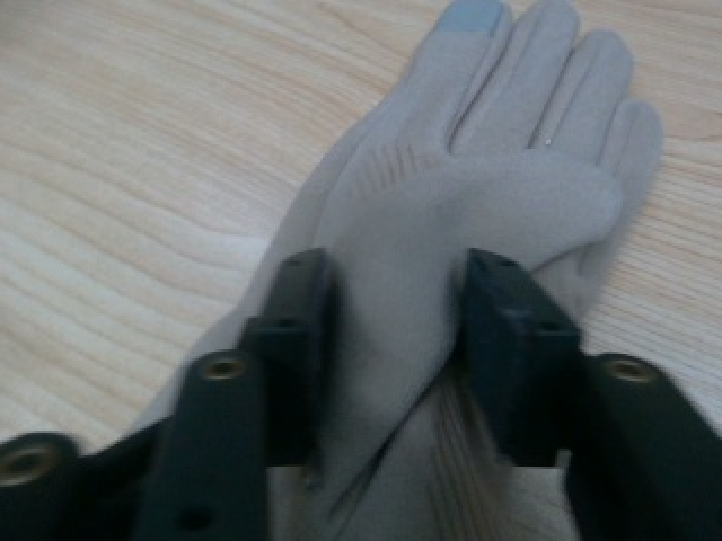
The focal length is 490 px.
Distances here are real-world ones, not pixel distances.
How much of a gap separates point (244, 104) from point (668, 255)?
12.8 cm

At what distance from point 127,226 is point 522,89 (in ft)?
0.359

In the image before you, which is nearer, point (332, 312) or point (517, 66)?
point (332, 312)

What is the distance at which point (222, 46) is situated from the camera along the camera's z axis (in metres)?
0.169

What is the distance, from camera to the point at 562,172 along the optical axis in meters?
0.098

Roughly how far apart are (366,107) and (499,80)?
0.044m

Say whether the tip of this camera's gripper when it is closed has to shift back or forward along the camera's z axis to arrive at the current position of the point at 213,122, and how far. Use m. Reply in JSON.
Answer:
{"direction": "forward", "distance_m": 0.039}

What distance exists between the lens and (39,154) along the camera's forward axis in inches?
5.81

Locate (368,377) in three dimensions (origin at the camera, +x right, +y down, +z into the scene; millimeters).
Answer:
(1, 19, 87)

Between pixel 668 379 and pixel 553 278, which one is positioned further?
pixel 553 278

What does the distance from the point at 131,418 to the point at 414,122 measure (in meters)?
0.095

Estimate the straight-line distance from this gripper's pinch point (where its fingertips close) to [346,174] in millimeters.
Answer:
31

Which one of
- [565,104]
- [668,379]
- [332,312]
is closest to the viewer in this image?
[668,379]

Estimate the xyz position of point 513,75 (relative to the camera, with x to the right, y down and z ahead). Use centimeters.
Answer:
(3.8, -4.9, 12.4)

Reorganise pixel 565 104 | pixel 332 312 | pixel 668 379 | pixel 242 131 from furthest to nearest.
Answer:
pixel 242 131 → pixel 565 104 → pixel 332 312 → pixel 668 379

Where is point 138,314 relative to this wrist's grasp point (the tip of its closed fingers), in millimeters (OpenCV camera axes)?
(-61, 5, 9)

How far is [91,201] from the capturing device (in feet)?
0.454

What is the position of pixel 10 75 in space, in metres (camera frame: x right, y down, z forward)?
(-0.122, -0.068, 0.165)

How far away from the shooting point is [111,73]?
0.164 m

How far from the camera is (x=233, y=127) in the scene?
0.494ft

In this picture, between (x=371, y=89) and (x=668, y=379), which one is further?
(x=371, y=89)

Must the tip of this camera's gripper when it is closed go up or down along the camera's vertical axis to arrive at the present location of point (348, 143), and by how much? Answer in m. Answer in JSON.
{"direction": "up", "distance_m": 0.040}

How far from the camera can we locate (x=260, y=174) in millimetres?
141

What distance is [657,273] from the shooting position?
122 millimetres

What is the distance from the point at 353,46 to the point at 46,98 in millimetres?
104

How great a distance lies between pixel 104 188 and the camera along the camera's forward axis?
141mm

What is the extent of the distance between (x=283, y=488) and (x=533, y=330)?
1.90 inches
